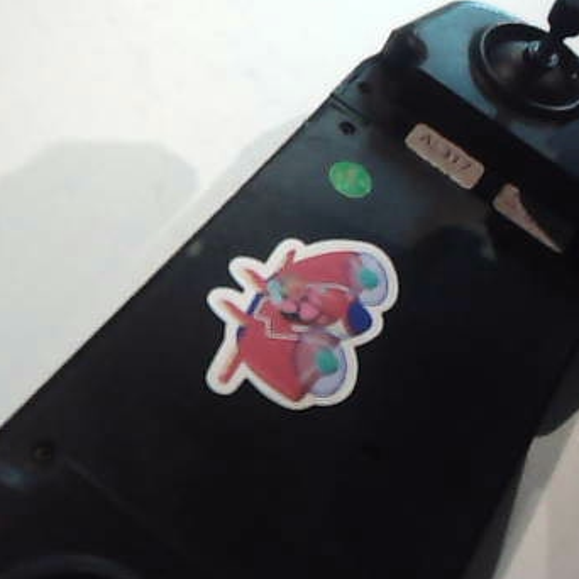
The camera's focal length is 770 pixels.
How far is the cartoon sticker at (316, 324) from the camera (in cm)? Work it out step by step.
Physical size: about 3.3 cm
Edge pixels: (225, 322), (381, 326)
Size in pixels = sqrt((381 - 225)^2 + (326 - 322)^2) = 156 px
Distance = focal length * physical size / size in pixels = 770 * 3.3 / 156 = 16.3 cm
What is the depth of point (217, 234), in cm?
16.0
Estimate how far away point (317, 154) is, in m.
0.177
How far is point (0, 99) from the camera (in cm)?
19.3
